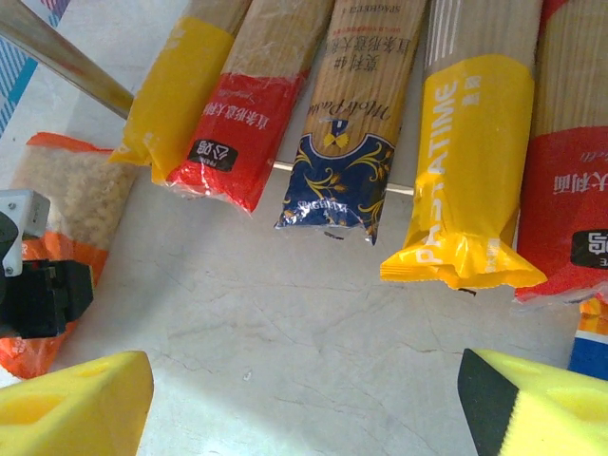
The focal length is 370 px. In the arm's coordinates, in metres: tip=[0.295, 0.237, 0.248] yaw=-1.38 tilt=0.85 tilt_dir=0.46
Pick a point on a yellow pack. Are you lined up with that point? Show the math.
Yellow pack: pixel (478, 100)
Spot straight below the gripper: (388, 365)
Offset right in the image ~ 0.078 m
Offset up in the image ~ 0.151 m
Image right, in the arm's axes = (cos(yaw), sin(yaw)) = (cos(-1.38), sin(-1.38)) = (0.190, -0.982)
Image up, in the arm's axes = (-sin(yaw), cos(yaw)) = (0.982, 0.190)
Move = offset right * image right + offset up * image up = 0.078 * (0.190, -0.982) + 0.151 * (0.982, 0.190) = (0.163, -0.048) m
New position = tip + move = (0.295, 0.237) + (0.163, -0.048) = (0.458, 0.189) m
Distance to move = sqrt(0.163**2 + (-0.048)**2) = 0.170 m
Lined up (within 0.02 m)? 0.170 >= 0.02, so no
